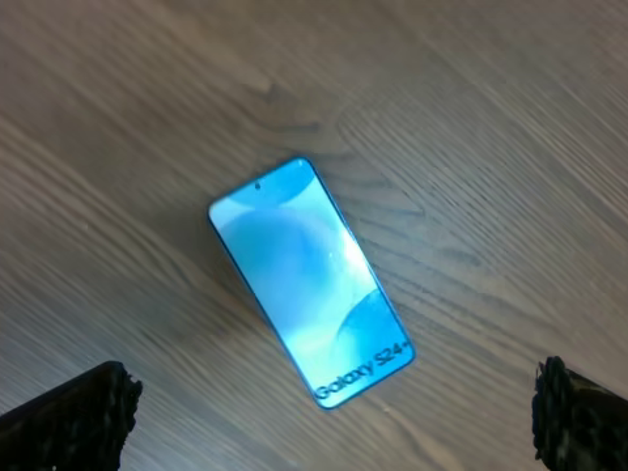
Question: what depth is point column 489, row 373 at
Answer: 300mm

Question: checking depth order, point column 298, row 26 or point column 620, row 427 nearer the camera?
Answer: point column 620, row 427

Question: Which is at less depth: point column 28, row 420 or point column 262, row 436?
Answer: point column 28, row 420

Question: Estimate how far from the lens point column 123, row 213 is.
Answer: 278mm

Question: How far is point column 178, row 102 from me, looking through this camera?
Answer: 277mm

